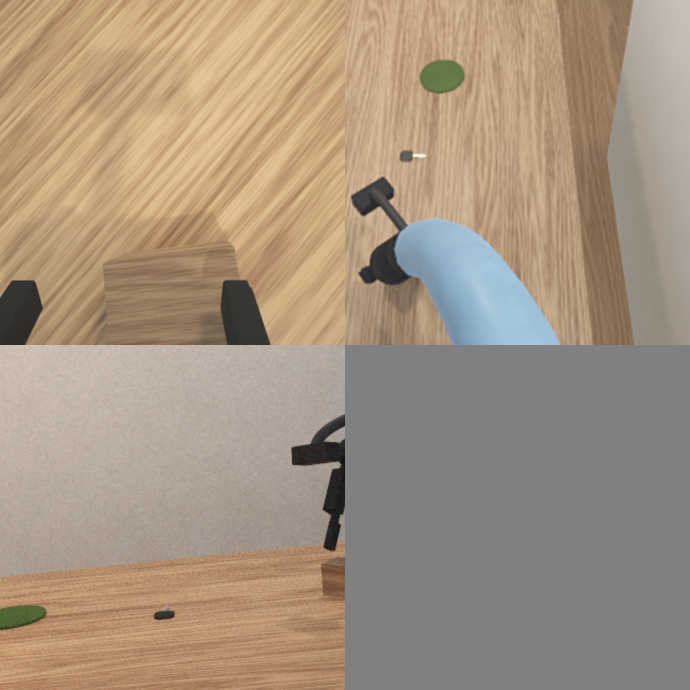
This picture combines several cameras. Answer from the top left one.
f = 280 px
Which sits in front relative to the camera, the surface at (x=51, y=179) or the block at pixel (x=169, y=294)? The block at pixel (x=169, y=294).
For this image, determine the depth of the surface at (x=232, y=223). About 16.5 cm.
Give the depth of the surface at (x=98, y=316) relative to the camera. About 16.4 cm.
quick q: the surface at (x=63, y=233) farther from cam than the surface at (x=55, y=17)? Return a boolean. False
What's the camera's distance to the surface at (x=21, y=45)? About 20.1 cm.
How far from the camera would you say the surface at (x=108, y=57) is? About 19.2 cm.
